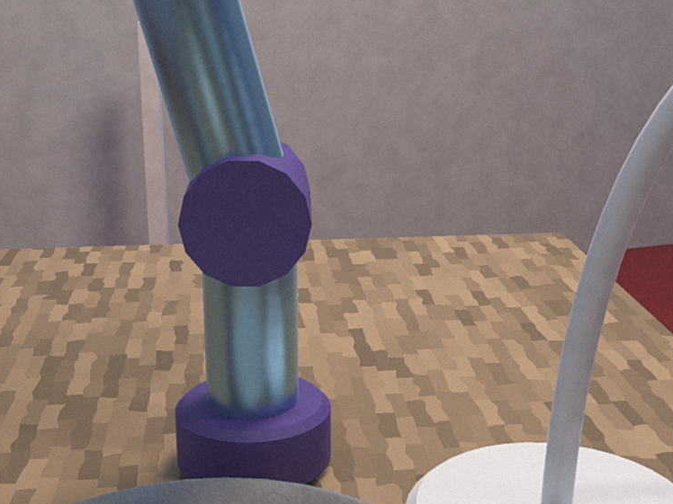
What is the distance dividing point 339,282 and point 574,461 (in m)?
0.378

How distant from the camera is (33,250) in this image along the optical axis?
2.943 ft

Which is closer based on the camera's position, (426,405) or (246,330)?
(246,330)

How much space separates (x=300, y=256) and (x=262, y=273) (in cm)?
1.9

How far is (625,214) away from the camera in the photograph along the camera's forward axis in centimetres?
42.1

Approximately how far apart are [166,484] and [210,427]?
4.0 cm

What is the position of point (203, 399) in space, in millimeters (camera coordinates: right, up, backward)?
(-66, -73, -534)

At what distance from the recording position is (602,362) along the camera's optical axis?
66.8 cm

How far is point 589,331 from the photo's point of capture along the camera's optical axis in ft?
1.434

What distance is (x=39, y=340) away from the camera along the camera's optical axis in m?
0.705

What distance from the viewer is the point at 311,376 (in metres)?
0.647

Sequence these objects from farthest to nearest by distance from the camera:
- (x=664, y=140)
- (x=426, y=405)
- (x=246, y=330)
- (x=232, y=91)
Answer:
1. (x=426, y=405)
2. (x=246, y=330)
3. (x=232, y=91)
4. (x=664, y=140)

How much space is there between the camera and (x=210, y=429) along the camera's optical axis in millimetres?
505

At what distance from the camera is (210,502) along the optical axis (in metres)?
0.470

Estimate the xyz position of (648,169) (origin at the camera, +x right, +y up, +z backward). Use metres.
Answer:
(0.120, 0.032, -0.415)

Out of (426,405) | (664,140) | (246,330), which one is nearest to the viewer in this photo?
(664,140)

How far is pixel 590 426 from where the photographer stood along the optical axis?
22.98 inches

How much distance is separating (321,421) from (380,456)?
0.049 metres

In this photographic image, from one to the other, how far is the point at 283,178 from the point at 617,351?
309 millimetres

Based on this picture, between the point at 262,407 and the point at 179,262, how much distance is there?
0.369 metres

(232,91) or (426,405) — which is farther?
(426,405)

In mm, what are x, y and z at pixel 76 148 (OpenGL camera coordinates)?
(-665, 265, -2760)

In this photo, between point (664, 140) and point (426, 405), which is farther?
point (426, 405)
